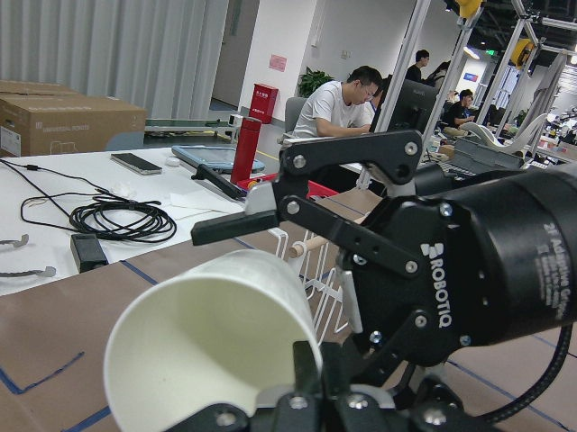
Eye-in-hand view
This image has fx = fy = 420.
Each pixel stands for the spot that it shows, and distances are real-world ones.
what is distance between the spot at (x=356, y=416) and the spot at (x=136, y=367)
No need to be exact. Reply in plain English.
I get 0.11 m.

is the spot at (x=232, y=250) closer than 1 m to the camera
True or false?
true

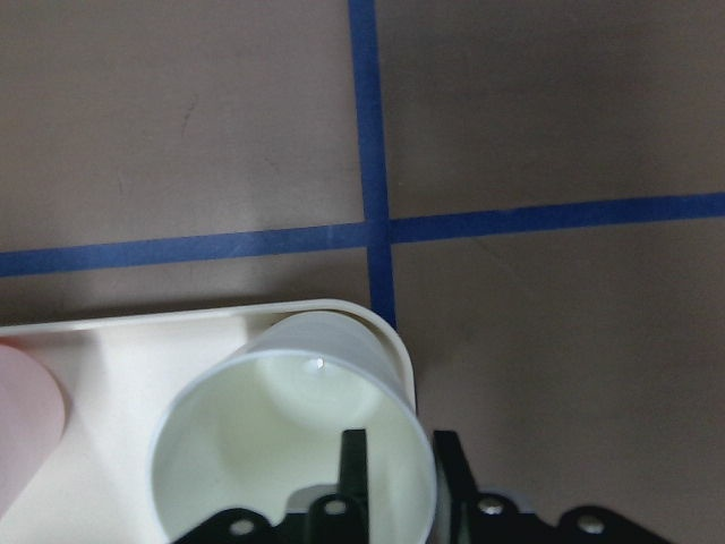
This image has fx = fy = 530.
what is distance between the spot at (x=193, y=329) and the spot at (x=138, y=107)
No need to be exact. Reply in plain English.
I get 0.09 m.

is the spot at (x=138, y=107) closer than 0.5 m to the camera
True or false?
true

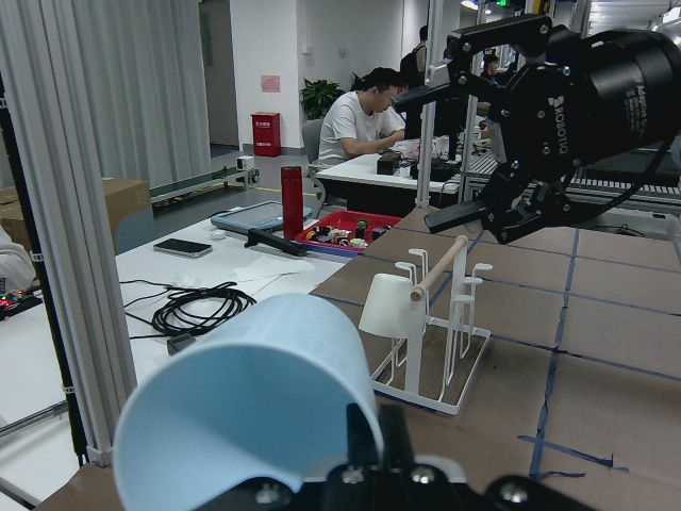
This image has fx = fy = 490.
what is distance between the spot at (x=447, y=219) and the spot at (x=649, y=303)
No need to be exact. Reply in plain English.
I get 0.83 m.

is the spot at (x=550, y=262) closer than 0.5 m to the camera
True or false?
false

